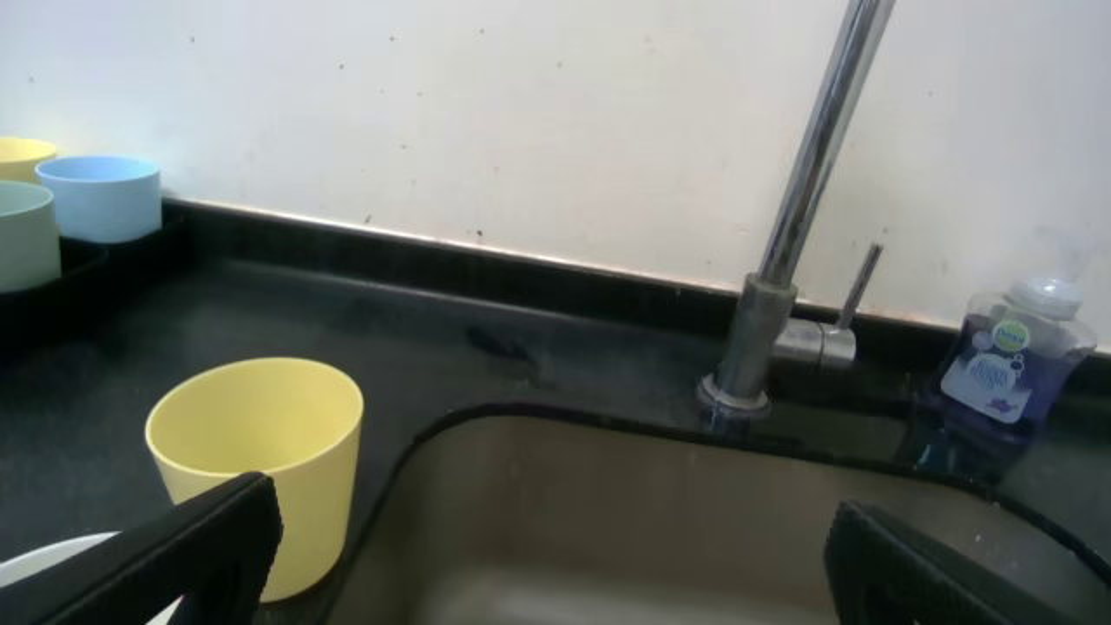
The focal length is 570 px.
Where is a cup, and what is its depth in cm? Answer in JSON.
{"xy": [264, 415], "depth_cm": 26.3}
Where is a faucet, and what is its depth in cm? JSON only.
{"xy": [769, 335], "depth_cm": 39.5}
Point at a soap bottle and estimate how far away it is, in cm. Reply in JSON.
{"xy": [1025, 344], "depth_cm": 40.5}
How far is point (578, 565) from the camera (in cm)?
33.0
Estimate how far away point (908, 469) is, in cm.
38.7
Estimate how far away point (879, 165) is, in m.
0.452
